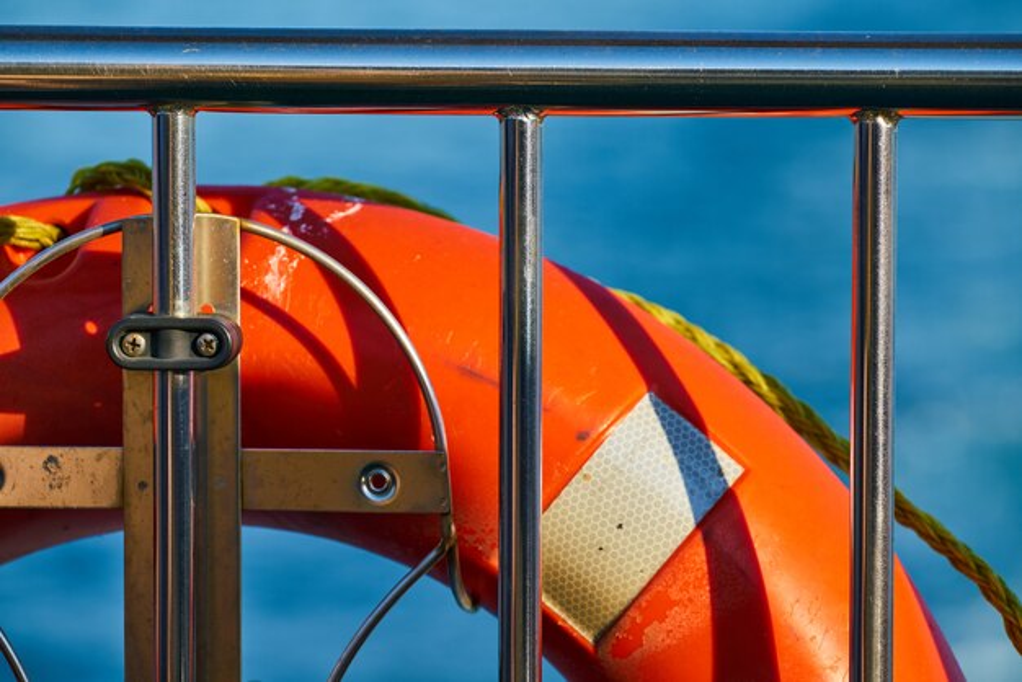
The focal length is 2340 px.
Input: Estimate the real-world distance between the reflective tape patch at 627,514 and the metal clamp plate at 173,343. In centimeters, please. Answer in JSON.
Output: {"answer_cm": 23.2}
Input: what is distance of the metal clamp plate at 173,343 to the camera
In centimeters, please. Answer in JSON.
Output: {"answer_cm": 97.0}
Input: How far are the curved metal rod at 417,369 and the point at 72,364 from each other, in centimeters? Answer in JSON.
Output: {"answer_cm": 18.8}
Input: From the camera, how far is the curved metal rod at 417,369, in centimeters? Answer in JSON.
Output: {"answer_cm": 99.6}
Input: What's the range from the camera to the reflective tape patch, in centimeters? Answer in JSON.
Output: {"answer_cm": 107.3}
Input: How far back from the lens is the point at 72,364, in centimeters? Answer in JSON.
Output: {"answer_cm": 108.9}
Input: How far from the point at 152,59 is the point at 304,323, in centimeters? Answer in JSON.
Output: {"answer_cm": 16.6}
